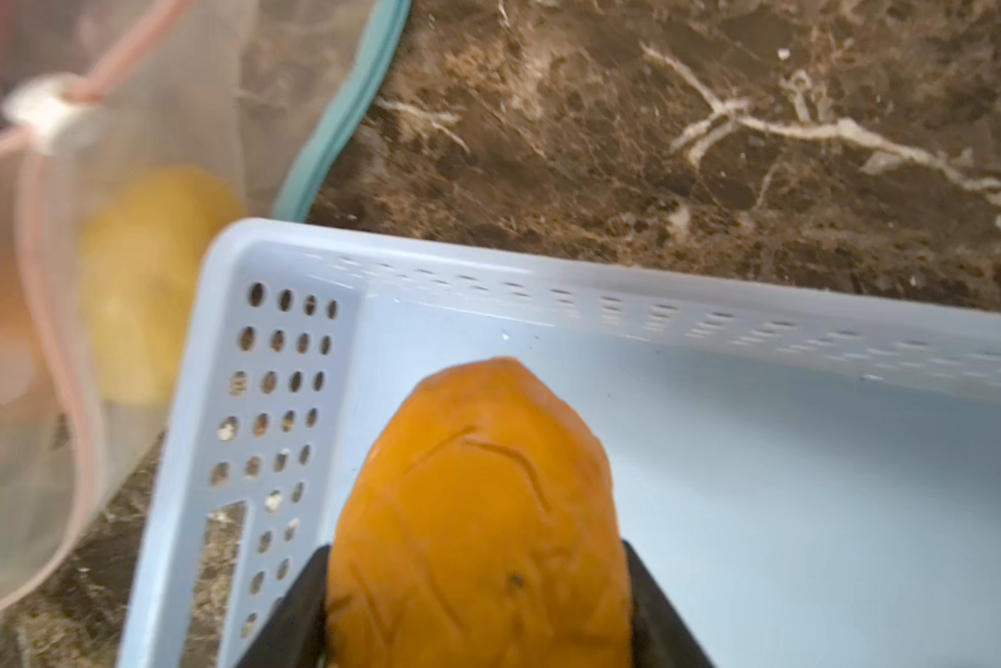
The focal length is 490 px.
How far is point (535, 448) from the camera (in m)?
0.076
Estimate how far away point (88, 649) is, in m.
0.260
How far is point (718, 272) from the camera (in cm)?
20.0
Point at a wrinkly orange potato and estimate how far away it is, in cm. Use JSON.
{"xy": [479, 600], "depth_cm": 6.7}
